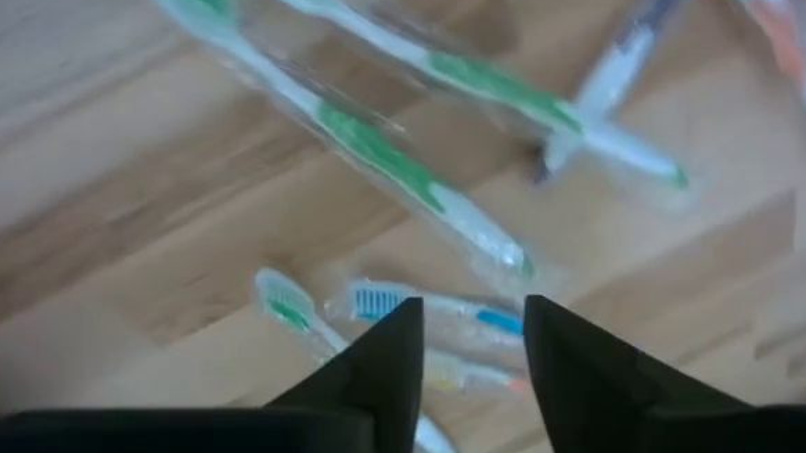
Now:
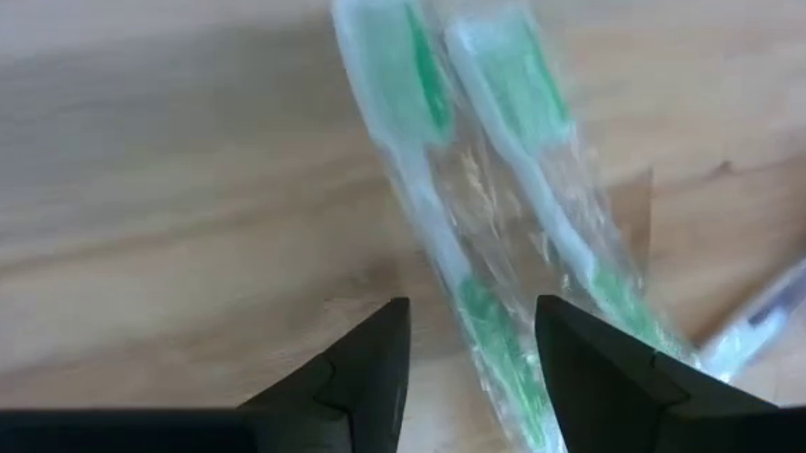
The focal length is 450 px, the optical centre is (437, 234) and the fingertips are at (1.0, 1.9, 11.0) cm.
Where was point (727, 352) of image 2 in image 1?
[606, 83]
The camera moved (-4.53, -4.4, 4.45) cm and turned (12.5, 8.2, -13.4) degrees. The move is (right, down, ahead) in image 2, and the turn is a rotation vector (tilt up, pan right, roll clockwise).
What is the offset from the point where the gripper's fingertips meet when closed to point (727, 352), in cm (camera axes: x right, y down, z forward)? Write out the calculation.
In image 1: (606, 83)
Lens distortion: small
With the camera's turn undone = (606, 83) rotated by (-12.5, -8.2, 13.4) degrees = (548, 222)
Parallax in x = 548 - 727 = -179 px
Pixels from centre = 548 - 437 = 111 px
Depth = (focal length * move right - pixels from centre * move ahead) / parallax = (450 * (-4.53) - 111 * 4.45) / (-179) = (-2038.5 - 493.95) / (-179) = -2532.45 / (-179) = 14.1 cm
Right of the camera: about 9.2 cm
Down from the camera: about 3.8 cm
Offset = (right, down, depth) - fingertips = (9.2, 3.8, 14.1) - (1.0, 1.9, 11.0) = (8.2, 1.9, 3.1) cm
Between the fingers? no
